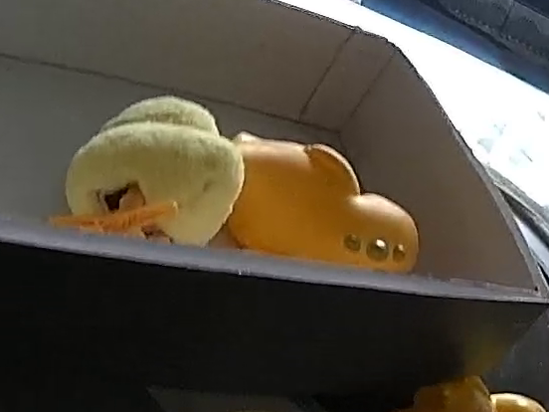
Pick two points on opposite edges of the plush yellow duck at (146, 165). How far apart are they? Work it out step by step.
Actual span: about 6.0 cm
Edges: (76, 154), (242, 182)
Span in the image = sqrt((242 - 76)^2 + (182 - 154)^2) = 168 px
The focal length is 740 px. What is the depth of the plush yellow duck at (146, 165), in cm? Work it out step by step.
Depth = focal length * actual span / span in the image = 740 * 6.0 / 168 = 26.4 cm
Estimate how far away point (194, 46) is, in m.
0.363
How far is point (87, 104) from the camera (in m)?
0.342
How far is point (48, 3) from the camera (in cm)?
32.4
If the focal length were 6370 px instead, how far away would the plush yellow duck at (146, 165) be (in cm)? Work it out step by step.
Depth = focal length * actual span / span in the image = 6370 * 6.0 / 168 = 227.5 cm
